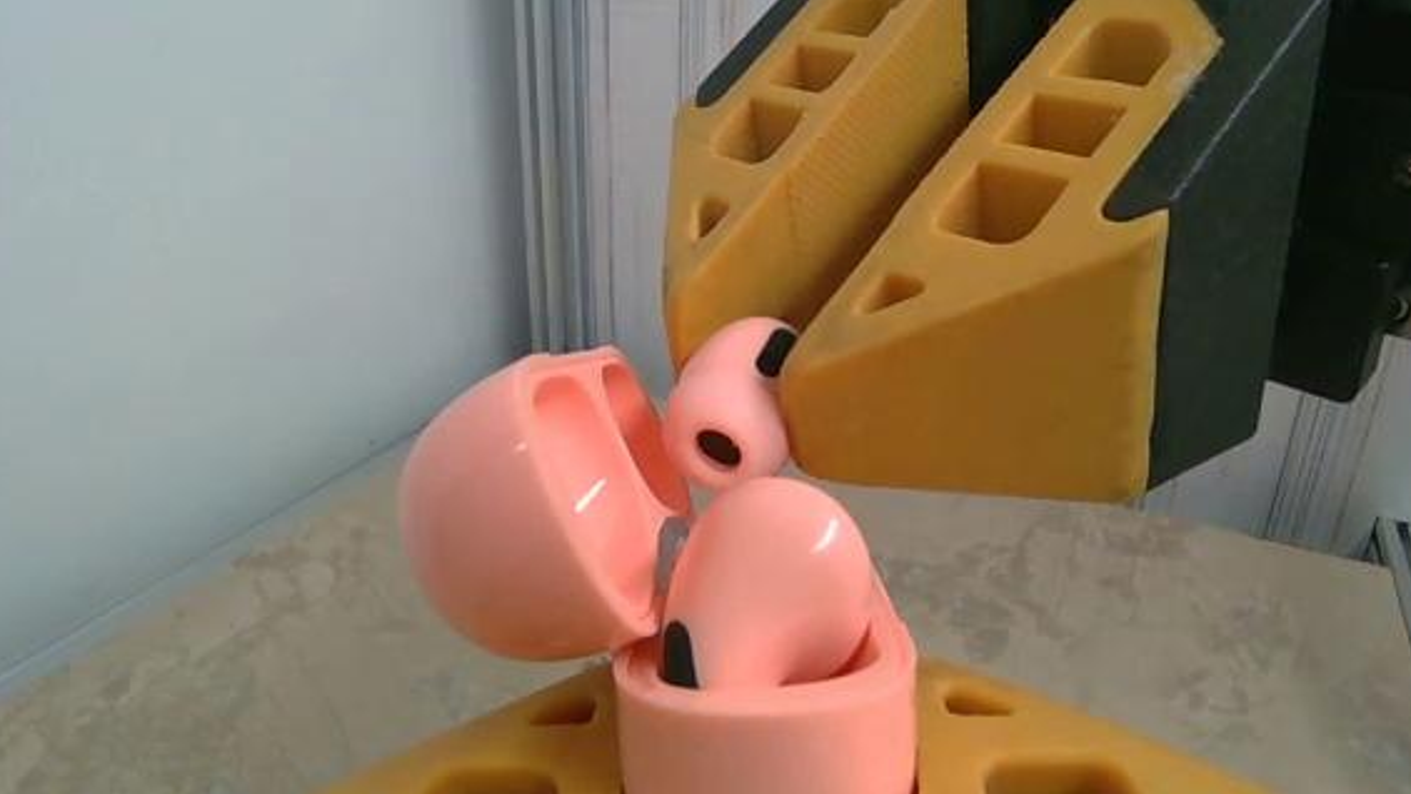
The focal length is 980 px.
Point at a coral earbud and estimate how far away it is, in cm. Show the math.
Location: (772, 593)
Edges: (673, 583), (872, 583)
Span in the image = 872 − 673 = 199 px
Real span ≈ 1.4 cm
Depth = focal length × real span ÷ span in the image = 980 × 1.4 ÷ 199 = 6.9 cm
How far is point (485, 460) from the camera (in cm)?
6.3
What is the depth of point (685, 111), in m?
0.130
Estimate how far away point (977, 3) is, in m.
0.131
